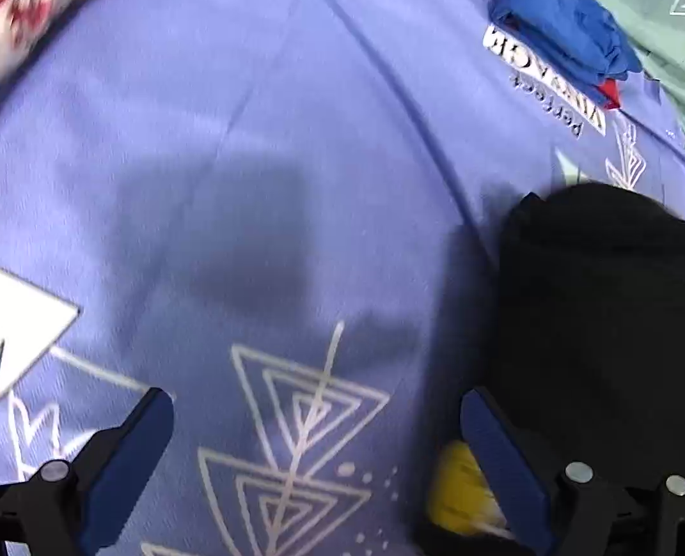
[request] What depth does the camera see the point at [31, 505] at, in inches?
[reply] 2.2 in.
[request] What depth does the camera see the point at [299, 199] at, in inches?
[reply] 8.2 in.
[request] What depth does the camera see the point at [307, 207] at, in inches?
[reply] 8.2 in.
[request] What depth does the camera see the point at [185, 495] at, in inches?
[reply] 5.9 in.
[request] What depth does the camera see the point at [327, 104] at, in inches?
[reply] 9.2 in.
